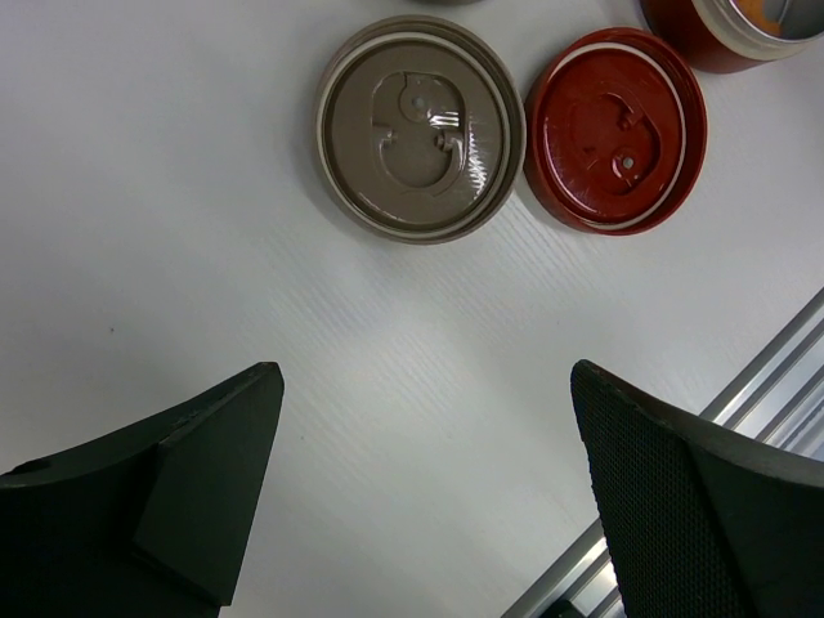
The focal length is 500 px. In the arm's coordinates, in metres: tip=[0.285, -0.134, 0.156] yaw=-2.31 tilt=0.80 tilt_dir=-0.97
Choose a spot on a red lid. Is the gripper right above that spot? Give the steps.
Red lid: at (616, 115)
Where the gripper would land: (367, 321)
Offset right in the picture ~ 0.149 m
Offset up in the picture ~ 0.121 m
Picture right, in the arm's axes = (cos(yaw), sin(yaw)) = (cos(-2.31), sin(-2.31)) = (-0.674, -0.739)
Picture up, in the arm's axes = (-sin(yaw), cos(yaw)) = (0.739, -0.674)
Move = offset right * picture right + offset up * picture up = 0.149 * (-0.674, -0.739) + 0.121 * (0.739, -0.674) = (-0.011, -0.192) m
New position = tip + move = (0.285, -0.134) + (-0.011, -0.192) = (0.274, -0.326) m
Distance to move = sqrt((-0.011)**2 + (-0.192)**2) = 0.192 m
Lined up (within 0.02 m)? 0.192 >= 0.02, so no
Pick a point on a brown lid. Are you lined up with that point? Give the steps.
Brown lid: at (421, 131)
Where the gripper would land: (367, 321)
Offset right in the picture ~ 0.030 m
Offset up in the picture ~ 0.104 m
Picture right, in the arm's axes = (cos(yaw), sin(yaw)) = (cos(-2.31), sin(-2.31)) = (-0.674, -0.739)
Picture up, in the arm's axes = (-sin(yaw), cos(yaw)) = (0.739, -0.674)
Move = offset right * picture right + offset up * picture up = 0.030 * (-0.674, -0.739) + 0.104 * (0.739, -0.674) = (0.057, -0.092) m
New position = tip + move = (0.285, -0.134) + (0.057, -0.092) = (0.342, -0.226) m
Distance to move = sqrt(0.057**2 + (-0.092)**2) = 0.108 m
Lined up (within 0.02 m)? 0.108 >= 0.02, so no
